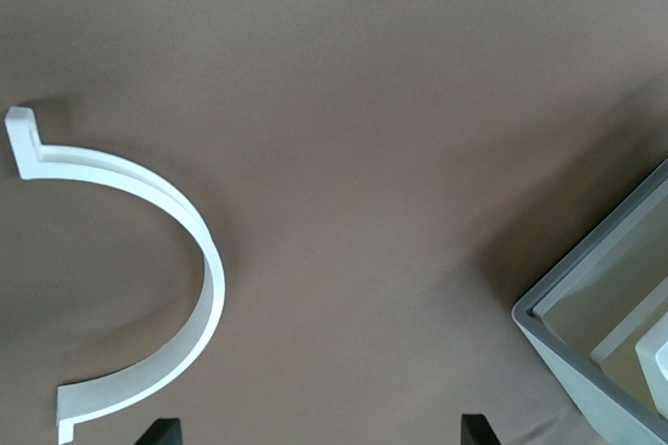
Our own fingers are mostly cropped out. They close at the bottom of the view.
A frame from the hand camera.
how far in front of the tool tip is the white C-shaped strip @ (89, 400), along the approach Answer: Approx. 11.1 centimeters
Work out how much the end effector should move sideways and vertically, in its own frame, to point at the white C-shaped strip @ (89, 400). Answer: Left: 14.8 centimeters, then down: 3.8 centimeters
